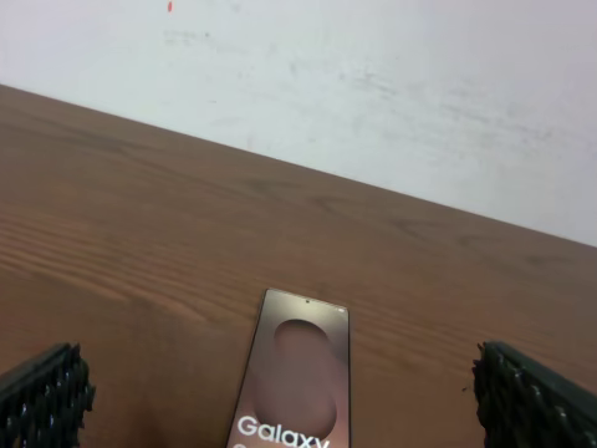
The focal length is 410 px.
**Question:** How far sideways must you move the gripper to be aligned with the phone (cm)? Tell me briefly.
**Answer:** 1.1cm right.

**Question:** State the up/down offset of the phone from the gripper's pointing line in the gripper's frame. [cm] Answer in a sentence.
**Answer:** It's 15.2cm down.

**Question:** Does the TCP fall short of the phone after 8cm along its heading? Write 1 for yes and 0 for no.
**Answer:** 1

